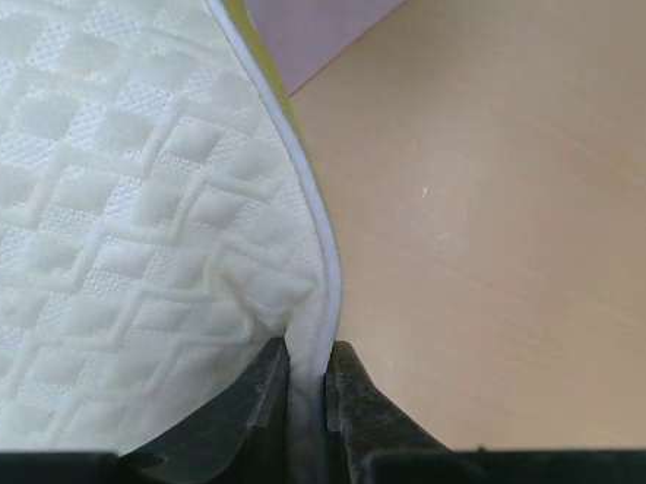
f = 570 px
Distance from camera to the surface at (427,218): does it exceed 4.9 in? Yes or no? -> Yes.
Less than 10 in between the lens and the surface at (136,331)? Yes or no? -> Yes.
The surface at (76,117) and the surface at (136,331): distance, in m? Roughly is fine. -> 0.05 m.
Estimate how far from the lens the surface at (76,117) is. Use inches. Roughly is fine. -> 6 in.
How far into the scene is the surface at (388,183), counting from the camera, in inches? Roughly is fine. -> 8 in.
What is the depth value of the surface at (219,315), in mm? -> 149 mm.
